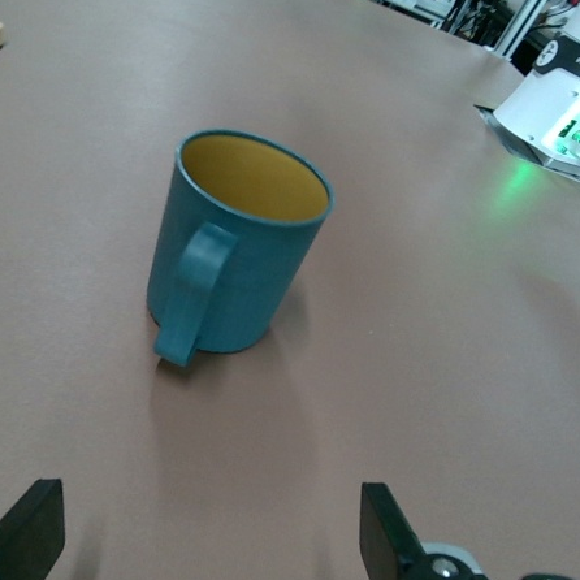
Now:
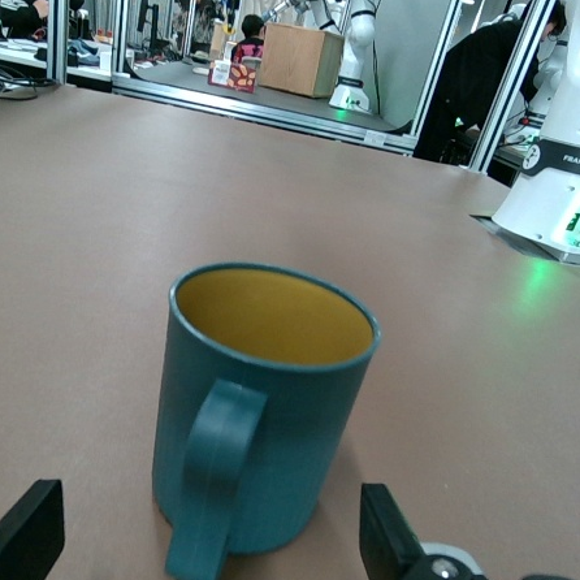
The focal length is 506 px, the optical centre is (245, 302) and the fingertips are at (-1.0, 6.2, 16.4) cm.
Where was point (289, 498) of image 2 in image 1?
[246, 318]
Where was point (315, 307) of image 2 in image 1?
[289, 176]
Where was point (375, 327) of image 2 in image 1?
[331, 199]
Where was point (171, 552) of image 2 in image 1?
[157, 340]
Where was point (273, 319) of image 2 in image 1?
[256, 182]
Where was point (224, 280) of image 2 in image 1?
[221, 144]
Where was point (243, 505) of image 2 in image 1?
[212, 316]
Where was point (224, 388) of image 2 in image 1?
[209, 228]
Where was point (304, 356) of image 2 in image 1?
[273, 213]
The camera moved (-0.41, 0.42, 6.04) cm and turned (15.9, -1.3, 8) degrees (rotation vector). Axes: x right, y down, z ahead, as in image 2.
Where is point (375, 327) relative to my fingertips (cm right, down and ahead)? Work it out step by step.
Match in image 1: (331, 199)
Lens distortion: small
Corrected for the turn = (331, 199) rotated by (-15.9, 1.3, -8) degrees = (336, 329)
Shift in x = 336 - 375 = -39 px
Pixels from centre = 336 - 245 = 91 px
Depth = (focal length * move right - pixels from centre * move ahead) / shift = (506 * (-0.41) - 91 * 6.04) / (-39) = (-207.46 - 549.64) / (-39) = -757.1 / (-39) = 19.4 cm
Right of the camera = (x - centre x) * depth / focal length = (375 - 245) * 19.4 / 506 = 5.0 cm
Down from the camera = (y - centre y) * depth / focal length = (327 - 302) * 19.4 / 506 = 1.0 cm
Offset = (right, down, depth) - fingertips = (5.0, 1.0, 19.4) - (-1.0, 6.2, 16.4) = (6.0, -5.2, 3.0) cm
Would closing now pinch that exact spot? no
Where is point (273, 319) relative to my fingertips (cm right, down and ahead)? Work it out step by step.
Match in image 1: (256, 182)
Lens distortion: small
Corrected for the turn = (256, 182) rotated by (-15.9, 1.3, -8) degrees = (260, 323)
Shift in x = 260 - 273 = -13 px
Pixels from centre = 260 - 245 = 15 px
Depth = (focal length * move right - pixels from centre * move ahead) / shift = (506 * (-0.41) - 15 * 6.04) / (-13) = (-207.46 - 90.6) / (-13) = -298.06 / (-13) = 22.9 cm
Right of the camera = (x - centre x) * depth / focal length = (273 - 245) * 22.9 / 506 = 1.3 cm
Down from the camera = (y - centre y) * depth / focal length = (319 - 302) * 22.9 / 506 = 0.8 cm
Offset = (right, down, depth) - fingertips = (1.3, 0.8, 22.9) - (-1.0, 6.2, 16.4) = (2.3, -5.4, 6.5) cm
Would closing now pinch that exact spot? no
